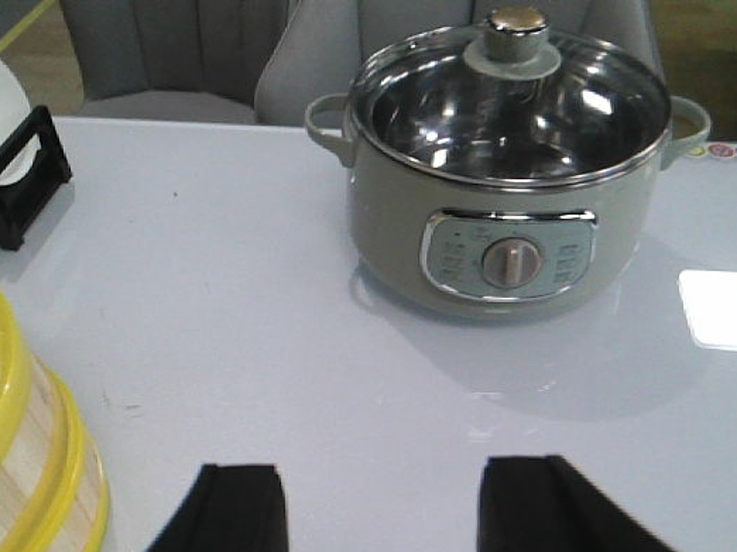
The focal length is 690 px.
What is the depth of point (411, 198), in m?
0.484
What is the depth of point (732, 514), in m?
0.443
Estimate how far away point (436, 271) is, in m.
0.501
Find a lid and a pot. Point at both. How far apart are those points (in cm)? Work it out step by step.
Lid: at (603, 113), depth ≈ 50.9 cm
Pot: at (518, 198), depth ≈ 45.7 cm
Gap in the image plane ≈ 10.1 cm
Depth gap = 50.9 - 45.7 = 5.2 cm
Total distance = sqrt(gap in the image plane^2 + depth gap^2) = sqrt(10.1^2 + 5.2^2) = 11.4 cm
